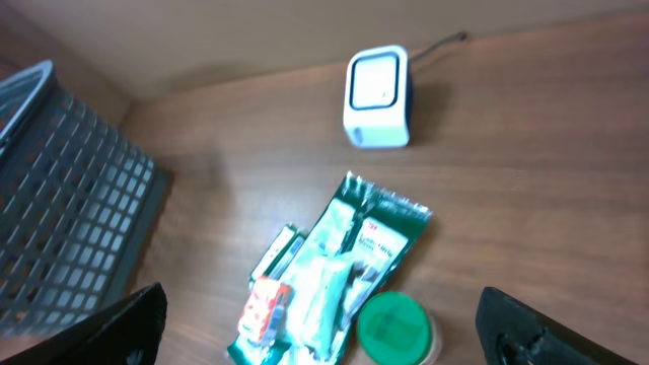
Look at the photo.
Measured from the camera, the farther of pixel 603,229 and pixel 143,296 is pixel 603,229.
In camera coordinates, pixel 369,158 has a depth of 50 centimeters.
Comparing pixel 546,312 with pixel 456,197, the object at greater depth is pixel 456,197.
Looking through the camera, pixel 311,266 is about 41 centimeters away.
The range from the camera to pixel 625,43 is 41 centimeters.
